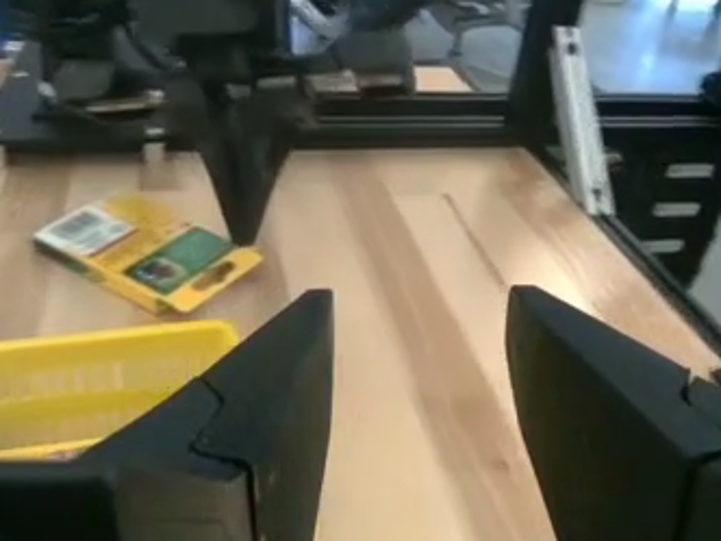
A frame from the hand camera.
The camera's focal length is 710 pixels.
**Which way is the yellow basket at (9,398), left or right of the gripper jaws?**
left

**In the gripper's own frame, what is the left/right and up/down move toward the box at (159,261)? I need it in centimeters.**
left: 12.9 centimeters, down: 11.7 centimeters

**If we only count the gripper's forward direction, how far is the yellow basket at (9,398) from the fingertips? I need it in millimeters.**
132 millimeters

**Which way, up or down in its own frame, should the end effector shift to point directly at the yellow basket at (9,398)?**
down

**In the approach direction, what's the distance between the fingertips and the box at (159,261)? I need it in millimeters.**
267 millimeters

